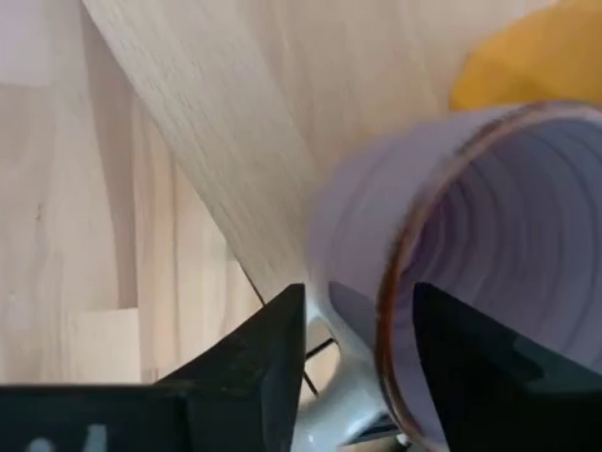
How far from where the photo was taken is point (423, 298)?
0.10 m

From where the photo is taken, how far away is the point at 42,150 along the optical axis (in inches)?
10.77

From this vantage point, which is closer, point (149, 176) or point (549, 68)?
point (549, 68)

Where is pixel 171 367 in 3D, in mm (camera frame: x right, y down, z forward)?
(-101, 110, 323)

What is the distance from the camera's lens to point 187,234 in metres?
0.31

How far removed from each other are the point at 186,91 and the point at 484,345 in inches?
5.44

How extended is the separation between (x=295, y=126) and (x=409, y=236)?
0.327 feet

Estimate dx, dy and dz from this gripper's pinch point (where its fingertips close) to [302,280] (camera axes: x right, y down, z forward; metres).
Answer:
(-0.016, 0.006, 0.080)

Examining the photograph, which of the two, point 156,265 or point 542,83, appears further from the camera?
point 156,265

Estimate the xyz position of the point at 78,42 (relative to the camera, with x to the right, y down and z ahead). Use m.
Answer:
(-0.142, -0.118, 0.269)

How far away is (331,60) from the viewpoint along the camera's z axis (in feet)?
0.57

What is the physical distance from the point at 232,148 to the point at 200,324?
0.20m

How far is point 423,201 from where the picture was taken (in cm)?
8.9

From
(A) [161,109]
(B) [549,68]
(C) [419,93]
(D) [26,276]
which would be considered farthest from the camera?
(D) [26,276]

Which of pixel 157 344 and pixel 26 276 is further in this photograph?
pixel 157 344

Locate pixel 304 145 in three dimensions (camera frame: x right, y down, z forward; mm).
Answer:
(2, -35, 177)

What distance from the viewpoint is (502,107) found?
0.09 metres

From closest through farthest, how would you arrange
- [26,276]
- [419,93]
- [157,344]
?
[419,93] < [26,276] < [157,344]

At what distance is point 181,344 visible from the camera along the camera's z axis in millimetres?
322

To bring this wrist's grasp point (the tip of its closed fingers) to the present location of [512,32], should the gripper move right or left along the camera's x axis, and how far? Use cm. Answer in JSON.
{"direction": "right", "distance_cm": 7.4}

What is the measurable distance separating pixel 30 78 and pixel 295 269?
216 mm

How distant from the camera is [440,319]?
8.4 cm

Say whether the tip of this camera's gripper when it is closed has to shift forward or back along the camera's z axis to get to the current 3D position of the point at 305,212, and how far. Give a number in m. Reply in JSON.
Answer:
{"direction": "forward", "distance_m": 0.075}

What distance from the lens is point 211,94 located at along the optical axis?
0.16m

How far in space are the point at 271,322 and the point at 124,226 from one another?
0.810ft

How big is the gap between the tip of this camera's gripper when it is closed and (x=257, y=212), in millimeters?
81

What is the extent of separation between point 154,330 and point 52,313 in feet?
0.23
